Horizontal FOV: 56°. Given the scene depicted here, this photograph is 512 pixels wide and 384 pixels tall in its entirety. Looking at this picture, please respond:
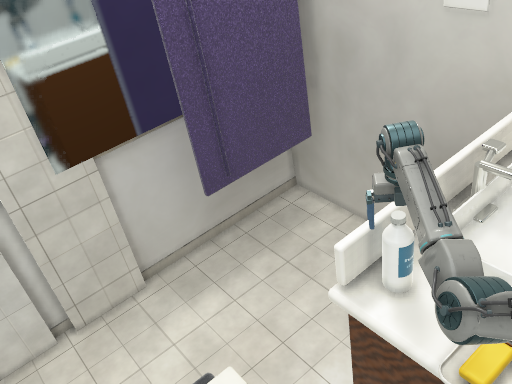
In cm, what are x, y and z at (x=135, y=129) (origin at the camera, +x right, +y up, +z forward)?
(-54.5, 28.3, 217.4)

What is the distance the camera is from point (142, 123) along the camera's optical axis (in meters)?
2.185

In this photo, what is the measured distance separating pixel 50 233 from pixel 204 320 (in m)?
0.813

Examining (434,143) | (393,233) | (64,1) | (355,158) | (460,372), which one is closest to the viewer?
(460,372)

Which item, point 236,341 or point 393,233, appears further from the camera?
point 236,341

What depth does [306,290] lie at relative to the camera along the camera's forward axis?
2368 millimetres

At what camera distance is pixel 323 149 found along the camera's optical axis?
106.81 inches

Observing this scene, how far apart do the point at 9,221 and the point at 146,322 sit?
0.795 m

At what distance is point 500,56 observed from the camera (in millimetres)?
1668

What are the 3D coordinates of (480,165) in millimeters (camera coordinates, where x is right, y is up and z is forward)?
(591, 70, 1266)

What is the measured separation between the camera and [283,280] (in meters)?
2.446

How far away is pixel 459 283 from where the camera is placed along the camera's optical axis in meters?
0.708

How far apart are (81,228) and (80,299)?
1.266 feet

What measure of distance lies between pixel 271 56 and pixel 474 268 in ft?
5.103

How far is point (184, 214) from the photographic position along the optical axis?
2.620 m

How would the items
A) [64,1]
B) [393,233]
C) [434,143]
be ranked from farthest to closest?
[434,143]
[64,1]
[393,233]

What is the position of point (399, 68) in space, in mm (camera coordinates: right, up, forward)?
(606, 522, 2030)

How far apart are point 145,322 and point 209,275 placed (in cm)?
40.6

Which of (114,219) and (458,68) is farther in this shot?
(114,219)

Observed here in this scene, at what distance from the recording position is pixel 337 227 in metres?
2.708

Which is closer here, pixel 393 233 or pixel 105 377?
pixel 393 233

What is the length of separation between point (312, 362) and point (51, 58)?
5.293ft

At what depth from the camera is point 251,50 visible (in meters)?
2.026
